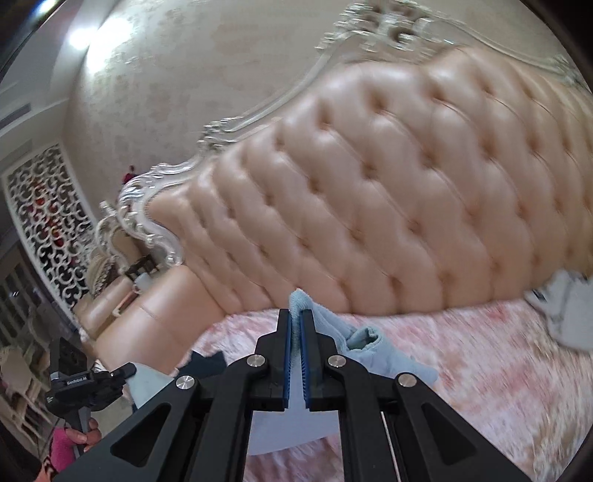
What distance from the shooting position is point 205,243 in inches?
28.48

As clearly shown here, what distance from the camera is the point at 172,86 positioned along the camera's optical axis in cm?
69.4

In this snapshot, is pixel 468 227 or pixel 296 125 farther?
pixel 296 125

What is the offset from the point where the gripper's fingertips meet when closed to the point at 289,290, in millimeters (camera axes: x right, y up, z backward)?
(-14, -64, -530)

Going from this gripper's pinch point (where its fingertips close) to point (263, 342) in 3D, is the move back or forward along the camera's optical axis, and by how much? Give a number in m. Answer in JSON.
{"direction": "back", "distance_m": 0.037}

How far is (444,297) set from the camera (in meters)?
0.47

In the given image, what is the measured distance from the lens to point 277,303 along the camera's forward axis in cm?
70.6

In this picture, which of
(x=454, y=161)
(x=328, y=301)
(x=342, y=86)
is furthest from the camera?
(x=328, y=301)

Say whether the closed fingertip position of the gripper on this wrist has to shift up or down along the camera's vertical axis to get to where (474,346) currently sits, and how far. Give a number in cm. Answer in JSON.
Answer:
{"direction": "down", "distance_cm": 14.1}

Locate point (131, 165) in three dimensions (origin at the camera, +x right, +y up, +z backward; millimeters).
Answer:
(-983, 547, -1053)

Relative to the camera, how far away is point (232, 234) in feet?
2.16

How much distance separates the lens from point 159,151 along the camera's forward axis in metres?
0.93

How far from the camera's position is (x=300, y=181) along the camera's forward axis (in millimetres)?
509

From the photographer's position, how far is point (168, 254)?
82.4 cm

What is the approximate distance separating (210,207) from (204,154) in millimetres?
281

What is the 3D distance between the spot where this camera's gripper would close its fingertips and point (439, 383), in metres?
0.35

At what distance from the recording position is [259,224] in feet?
1.97

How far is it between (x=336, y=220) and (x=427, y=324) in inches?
12.67

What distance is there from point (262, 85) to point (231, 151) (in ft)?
0.89

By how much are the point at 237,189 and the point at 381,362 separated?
580 millimetres

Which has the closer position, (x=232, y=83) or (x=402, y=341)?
(x=402, y=341)

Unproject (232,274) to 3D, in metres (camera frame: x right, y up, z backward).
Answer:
(-0.201, -0.061, -0.732)

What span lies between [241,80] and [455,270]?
34.60 inches

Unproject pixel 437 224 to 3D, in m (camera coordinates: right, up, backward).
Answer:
(0.296, 0.066, -0.400)

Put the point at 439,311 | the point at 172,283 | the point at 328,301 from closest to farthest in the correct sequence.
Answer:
the point at 439,311, the point at 328,301, the point at 172,283

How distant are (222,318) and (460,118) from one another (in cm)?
95.2
